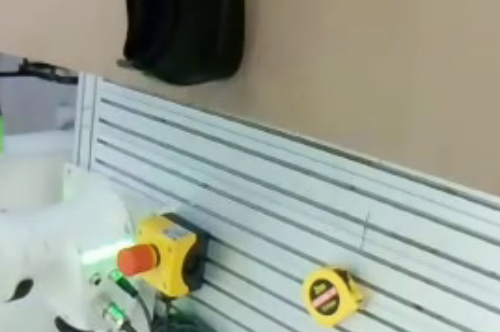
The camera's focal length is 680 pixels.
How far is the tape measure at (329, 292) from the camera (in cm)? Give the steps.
True span ≈ 5.7 cm
Edges: (315, 270), (345, 318)
Span in the image = sqrt((345 - 315)^2 + (318 - 270)^2) = 57 px
Depth = focal length * true span / span in the image = 680 * 5.7 / 57 = 68.0 cm
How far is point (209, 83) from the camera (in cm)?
55.1
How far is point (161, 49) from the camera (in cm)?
50.0
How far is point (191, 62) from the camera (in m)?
0.514
